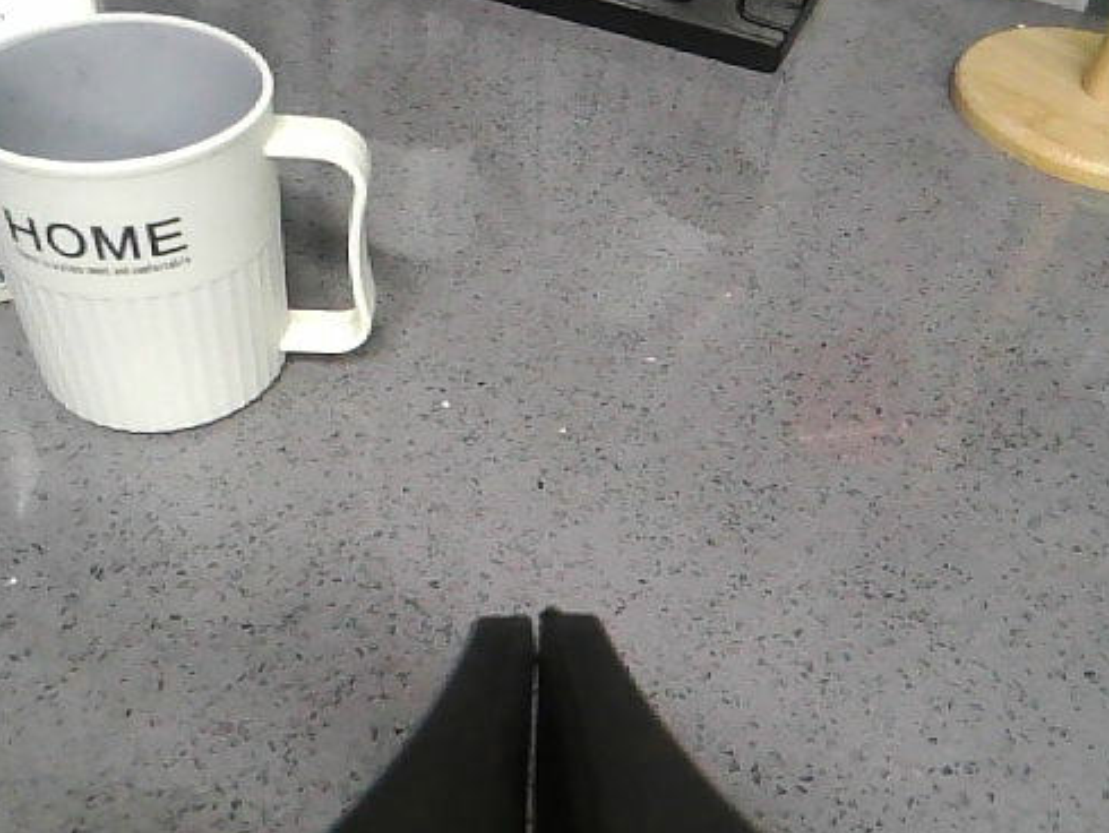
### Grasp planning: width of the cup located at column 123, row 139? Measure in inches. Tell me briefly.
For the cup located at column 123, row 139, the width is 4.0 inches.

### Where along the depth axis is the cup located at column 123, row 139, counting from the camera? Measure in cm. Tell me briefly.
The cup located at column 123, row 139 appears at a camera distance of 34.4 centimeters.

